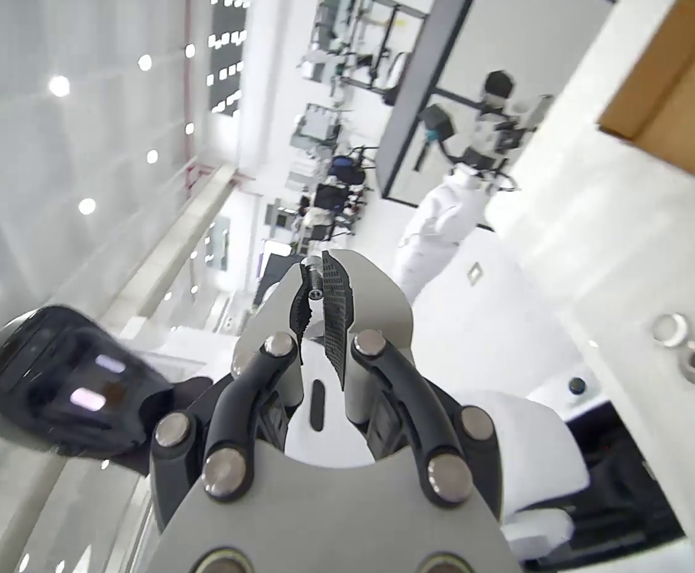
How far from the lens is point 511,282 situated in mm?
1646

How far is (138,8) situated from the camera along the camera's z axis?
11.354 ft

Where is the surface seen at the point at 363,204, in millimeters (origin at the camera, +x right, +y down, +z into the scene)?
(195, -1245, 4559)

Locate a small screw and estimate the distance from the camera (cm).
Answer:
(314, 286), 12.5 cm

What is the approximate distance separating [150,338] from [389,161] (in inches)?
197.24

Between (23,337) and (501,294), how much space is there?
1.86m

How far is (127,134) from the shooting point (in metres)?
4.06

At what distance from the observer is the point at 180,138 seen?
530.8 centimetres

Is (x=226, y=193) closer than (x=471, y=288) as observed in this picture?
No

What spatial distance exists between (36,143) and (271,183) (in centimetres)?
378.6

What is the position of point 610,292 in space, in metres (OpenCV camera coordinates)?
(0.407, 0.011, 0.449)

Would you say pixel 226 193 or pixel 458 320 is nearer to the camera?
pixel 458 320

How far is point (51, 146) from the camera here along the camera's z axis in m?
3.06

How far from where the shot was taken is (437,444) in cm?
6.4

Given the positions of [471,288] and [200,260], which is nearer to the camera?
[471,288]

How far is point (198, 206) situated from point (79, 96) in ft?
8.63

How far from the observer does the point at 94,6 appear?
2.88m

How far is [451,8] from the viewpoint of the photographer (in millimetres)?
724
